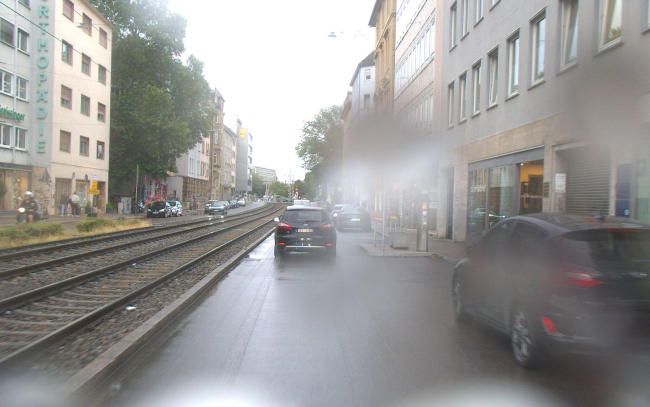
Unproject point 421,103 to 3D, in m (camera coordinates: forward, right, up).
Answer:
(34.12, 5.11, 5.07)

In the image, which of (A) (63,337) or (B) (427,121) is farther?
(B) (427,121)

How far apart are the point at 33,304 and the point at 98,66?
5086 cm

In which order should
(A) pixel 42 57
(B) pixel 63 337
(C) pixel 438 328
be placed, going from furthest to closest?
(A) pixel 42 57
(C) pixel 438 328
(B) pixel 63 337

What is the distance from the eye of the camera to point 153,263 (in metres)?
16.7

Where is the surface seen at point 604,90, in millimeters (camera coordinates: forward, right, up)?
(13854, 6000, 2309)

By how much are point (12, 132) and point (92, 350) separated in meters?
41.7

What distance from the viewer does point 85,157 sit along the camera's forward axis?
5394 centimetres

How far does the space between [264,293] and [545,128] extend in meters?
9.70

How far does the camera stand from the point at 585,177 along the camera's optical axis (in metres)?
16.3

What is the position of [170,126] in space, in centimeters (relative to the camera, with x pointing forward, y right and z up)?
(6310, -1516, 724)

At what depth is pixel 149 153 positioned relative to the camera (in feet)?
210

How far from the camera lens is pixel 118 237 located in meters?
24.7

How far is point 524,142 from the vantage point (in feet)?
61.8

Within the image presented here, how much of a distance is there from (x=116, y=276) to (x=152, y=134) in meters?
50.6

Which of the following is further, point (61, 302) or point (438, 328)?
point (61, 302)

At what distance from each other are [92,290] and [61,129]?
40038 millimetres

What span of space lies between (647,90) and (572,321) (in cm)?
792

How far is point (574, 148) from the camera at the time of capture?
1521 cm

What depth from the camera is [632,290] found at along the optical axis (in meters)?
5.73

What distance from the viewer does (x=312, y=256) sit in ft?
58.3

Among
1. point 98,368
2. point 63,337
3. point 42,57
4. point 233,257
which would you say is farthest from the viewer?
point 42,57

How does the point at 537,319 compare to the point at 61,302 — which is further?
the point at 61,302
